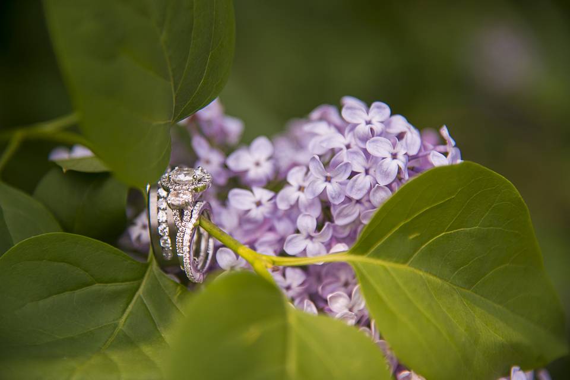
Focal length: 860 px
The picture puts the four-petaled flower at pixel x=362, y=175 at a depth of 189 mm.
Of the diamond ring at pixel x=180, y=221 and the spot at x=126, y=72, the one farther from the camera is the diamond ring at pixel x=180, y=221.
From the lens, the spot at x=471, y=286 is about 177 mm away.
Seen from the camera, the heart-shaped leaf at pixel x=85, y=202 lies at a depth of 201 mm.
From where the picture was taken, the green stem at pixel x=266, y=259 is about 172 mm away.
